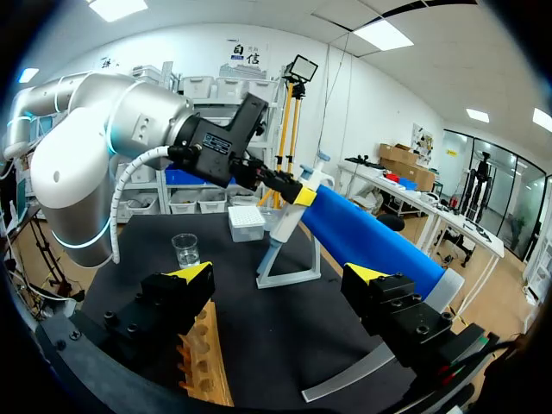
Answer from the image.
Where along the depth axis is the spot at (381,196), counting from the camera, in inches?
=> ~108.5 in.
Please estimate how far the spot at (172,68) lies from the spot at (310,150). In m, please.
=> ~2.227 m.
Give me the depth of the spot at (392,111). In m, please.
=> ~2.675 m.
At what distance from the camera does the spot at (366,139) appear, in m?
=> ~2.727 m.
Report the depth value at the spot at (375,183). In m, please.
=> ~1.806 m.
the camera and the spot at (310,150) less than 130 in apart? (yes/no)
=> Yes.
